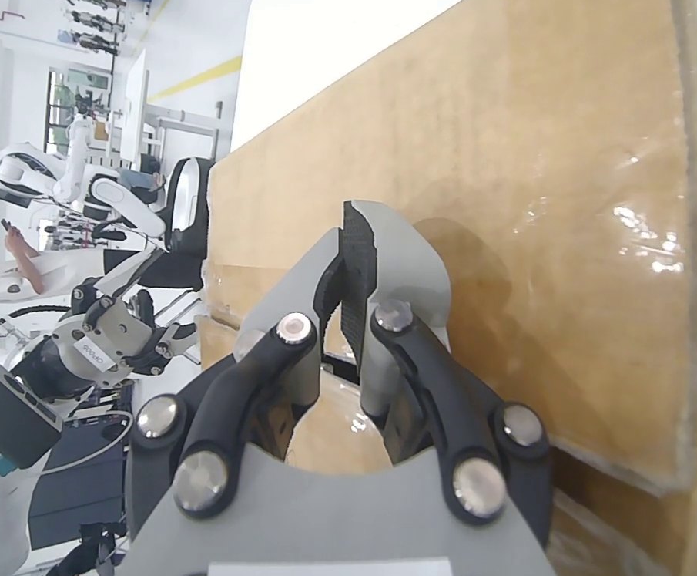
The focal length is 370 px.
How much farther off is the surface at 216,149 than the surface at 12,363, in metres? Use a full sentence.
The offset in depth of the surface at 216,149 relative to the surface at 12,363 is 2.27 m.

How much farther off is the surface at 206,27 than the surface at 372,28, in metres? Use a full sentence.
The offset in depth of the surface at 206,27 relative to the surface at 372,28 is 2.48 m.

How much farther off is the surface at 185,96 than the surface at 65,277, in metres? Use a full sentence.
The offset in depth of the surface at 185,96 relative to the surface at 65,277 is 1.41 m.

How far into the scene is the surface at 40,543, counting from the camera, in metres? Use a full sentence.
The surface at 40,543 lies at roughly 3.66 m from the camera.

